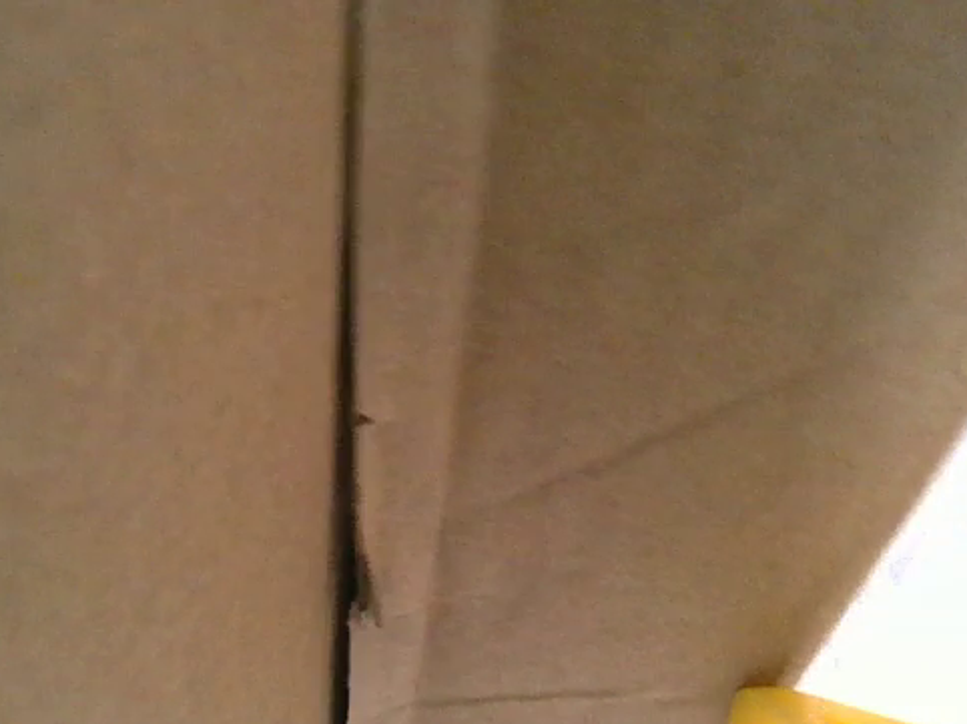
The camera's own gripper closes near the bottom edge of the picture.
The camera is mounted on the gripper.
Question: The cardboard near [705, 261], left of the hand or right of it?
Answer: right

